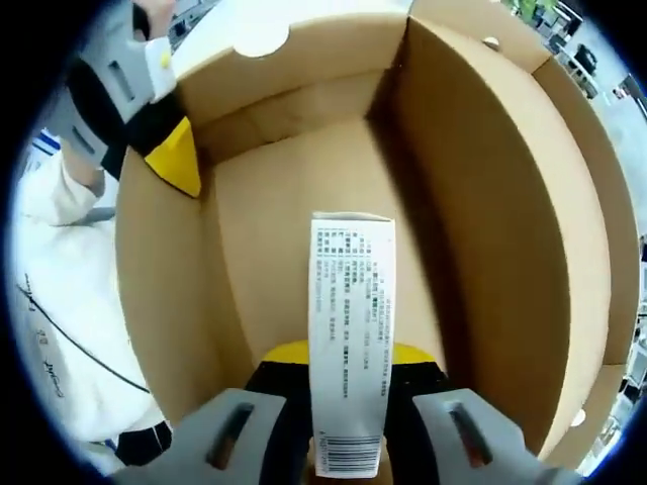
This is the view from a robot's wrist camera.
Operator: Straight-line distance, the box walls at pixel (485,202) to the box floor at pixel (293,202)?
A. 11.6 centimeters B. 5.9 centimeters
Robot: A.
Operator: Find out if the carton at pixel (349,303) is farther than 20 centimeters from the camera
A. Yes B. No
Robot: B.
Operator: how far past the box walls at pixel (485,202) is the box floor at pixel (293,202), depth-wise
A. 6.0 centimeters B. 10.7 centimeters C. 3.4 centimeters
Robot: A.
